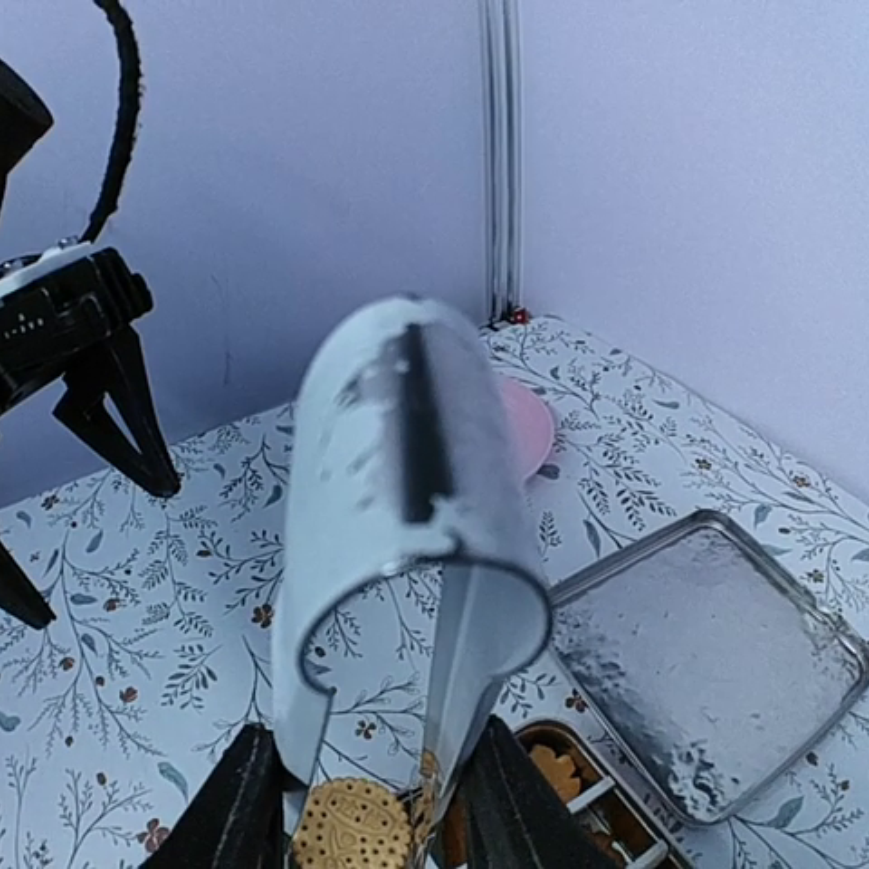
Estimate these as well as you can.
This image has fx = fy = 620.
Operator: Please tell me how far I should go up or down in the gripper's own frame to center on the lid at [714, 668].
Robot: down 17.7cm
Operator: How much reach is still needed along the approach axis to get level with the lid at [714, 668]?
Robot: 15.9cm
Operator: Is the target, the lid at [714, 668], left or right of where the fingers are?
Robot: right
